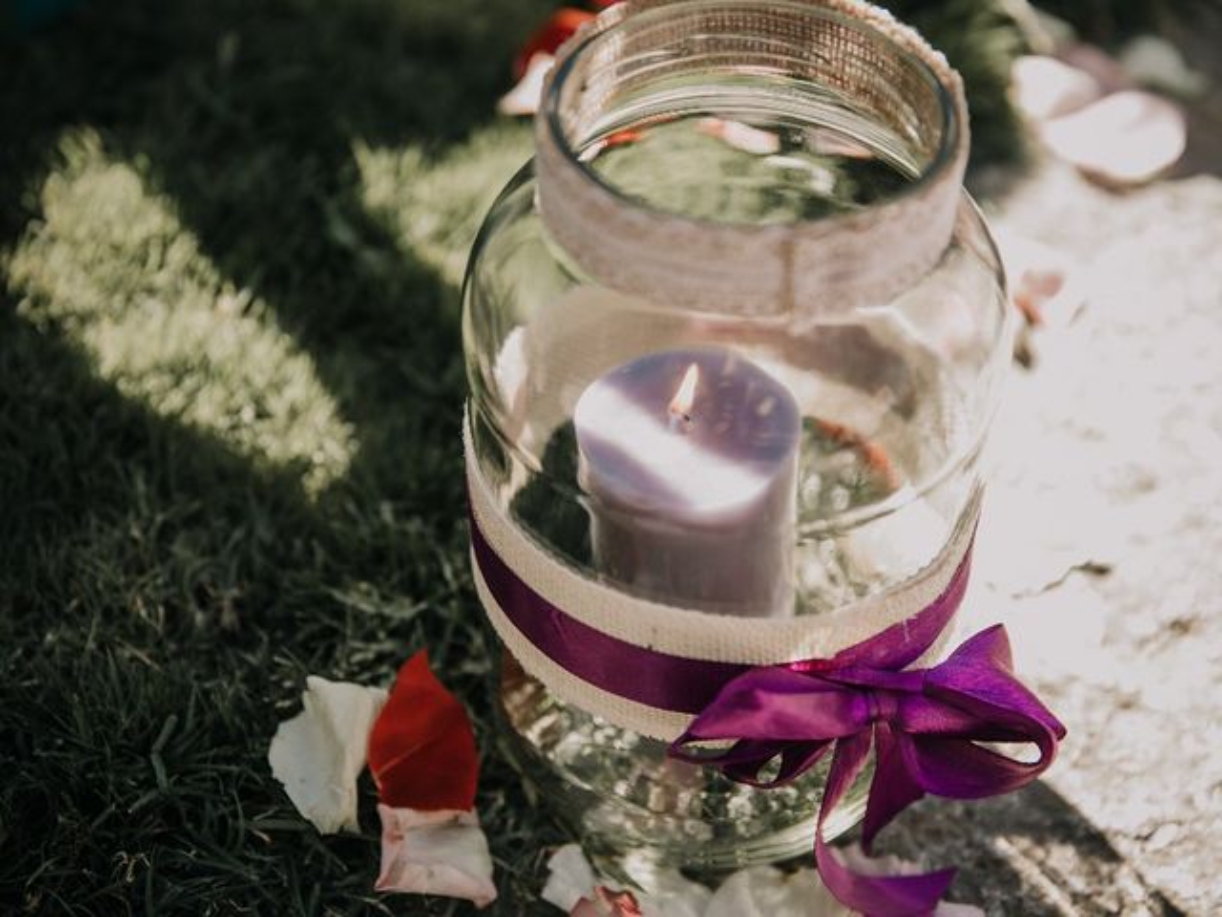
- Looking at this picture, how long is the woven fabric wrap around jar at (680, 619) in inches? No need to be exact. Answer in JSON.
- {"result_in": 5}
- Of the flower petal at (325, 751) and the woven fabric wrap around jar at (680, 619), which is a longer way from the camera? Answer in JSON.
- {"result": "flower petal"}
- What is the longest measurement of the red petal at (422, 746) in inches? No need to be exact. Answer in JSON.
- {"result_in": 2}
